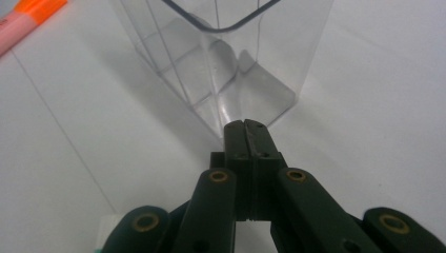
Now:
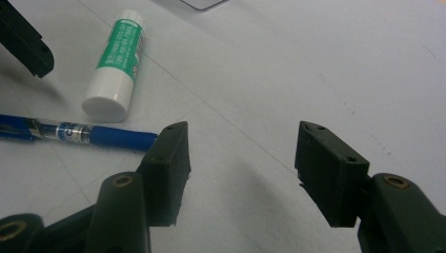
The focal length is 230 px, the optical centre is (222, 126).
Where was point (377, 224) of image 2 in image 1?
on the gripper
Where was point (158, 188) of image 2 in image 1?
on the gripper
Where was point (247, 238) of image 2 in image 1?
out of view
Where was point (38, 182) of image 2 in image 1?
out of view
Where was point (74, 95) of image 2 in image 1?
out of view
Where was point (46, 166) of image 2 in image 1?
out of view
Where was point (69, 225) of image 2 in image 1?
on the gripper
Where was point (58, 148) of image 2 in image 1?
out of view
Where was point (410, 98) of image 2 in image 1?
out of view
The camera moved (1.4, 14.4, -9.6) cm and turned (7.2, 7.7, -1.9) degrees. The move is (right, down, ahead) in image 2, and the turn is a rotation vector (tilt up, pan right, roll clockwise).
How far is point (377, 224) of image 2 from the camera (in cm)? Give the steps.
In image 1: it moves with the camera, so can't triangulate
Depth by eye ≈ 6.2 cm
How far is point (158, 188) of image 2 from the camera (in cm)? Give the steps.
In image 1: it moves with the camera, so can't triangulate
Depth by eye ≈ 7.0 cm
